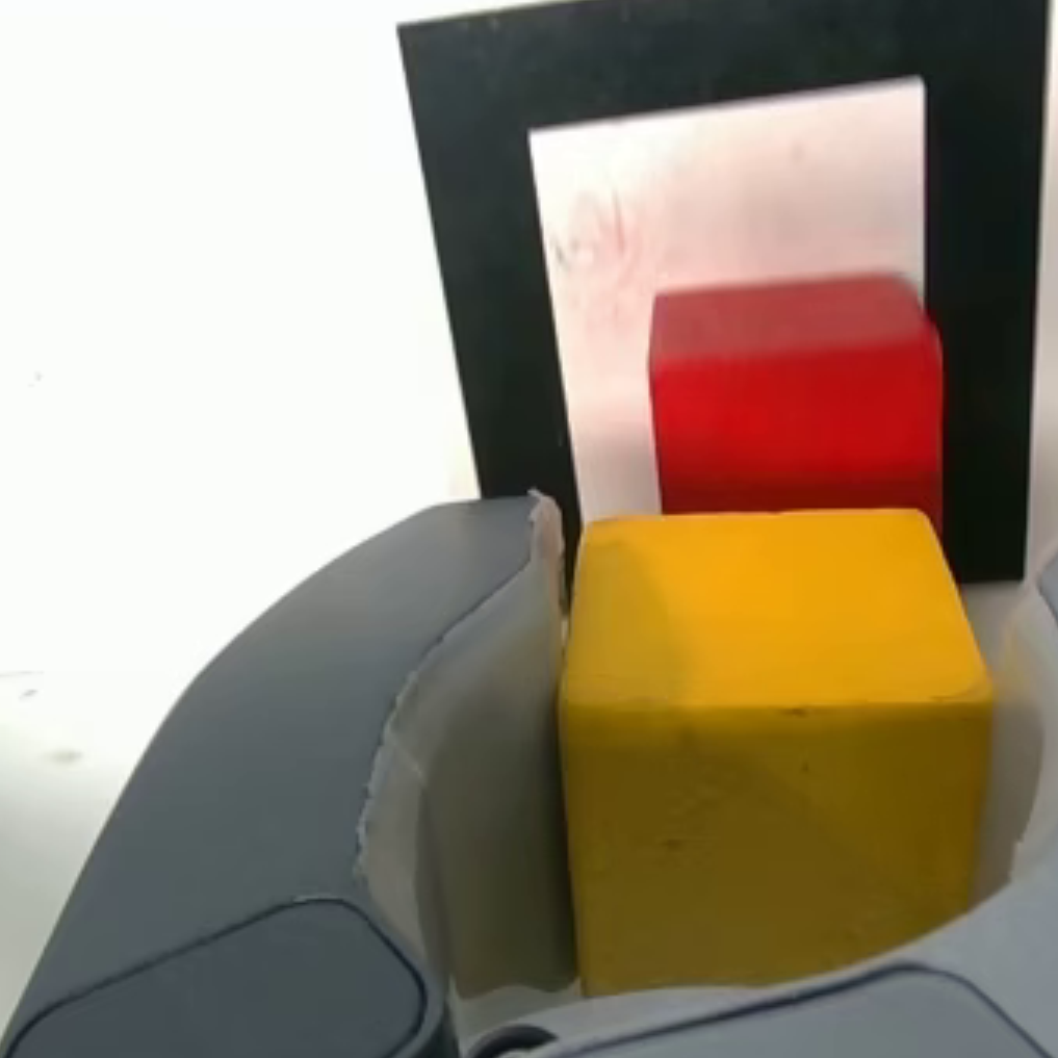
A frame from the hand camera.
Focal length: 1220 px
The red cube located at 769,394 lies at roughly seven inches from the camera.
